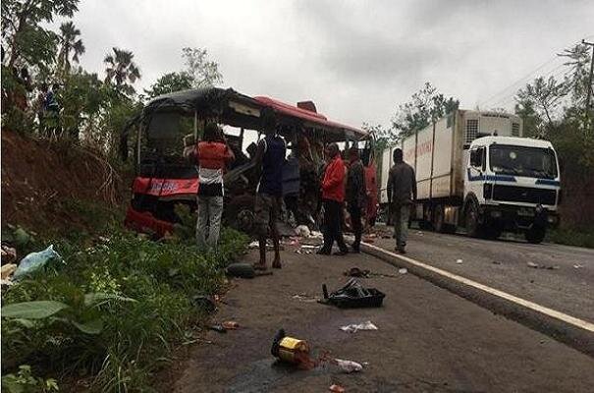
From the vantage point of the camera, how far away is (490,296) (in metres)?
6.05

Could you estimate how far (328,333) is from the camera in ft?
14.2

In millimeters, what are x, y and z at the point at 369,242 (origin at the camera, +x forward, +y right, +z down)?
(12578, 1494, 939)

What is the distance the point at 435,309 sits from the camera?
532 centimetres

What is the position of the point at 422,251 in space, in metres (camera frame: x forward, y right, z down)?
(11.10, 2.28, 0.99)

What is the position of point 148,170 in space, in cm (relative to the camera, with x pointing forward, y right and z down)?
(1112, -270, -47)

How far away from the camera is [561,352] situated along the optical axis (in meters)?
4.02

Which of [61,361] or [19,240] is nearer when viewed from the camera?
[61,361]

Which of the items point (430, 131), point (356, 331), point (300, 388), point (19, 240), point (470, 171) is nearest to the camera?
point (300, 388)

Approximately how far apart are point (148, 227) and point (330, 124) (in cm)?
599

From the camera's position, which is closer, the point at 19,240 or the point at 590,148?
the point at 19,240

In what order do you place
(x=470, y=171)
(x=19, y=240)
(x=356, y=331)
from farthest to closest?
(x=470, y=171) > (x=19, y=240) > (x=356, y=331)

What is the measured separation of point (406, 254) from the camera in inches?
396

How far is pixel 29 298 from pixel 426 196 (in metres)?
19.9

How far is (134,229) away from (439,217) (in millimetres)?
13165

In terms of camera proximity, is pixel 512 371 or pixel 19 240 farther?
pixel 19 240

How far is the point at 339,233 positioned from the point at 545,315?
186 inches

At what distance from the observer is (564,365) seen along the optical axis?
370 cm

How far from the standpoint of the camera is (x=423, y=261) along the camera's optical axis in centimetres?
912

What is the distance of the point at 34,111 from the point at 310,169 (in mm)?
5634

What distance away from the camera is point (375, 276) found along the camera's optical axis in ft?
24.1

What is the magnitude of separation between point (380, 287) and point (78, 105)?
26.2ft

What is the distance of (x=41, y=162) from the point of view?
11.1m
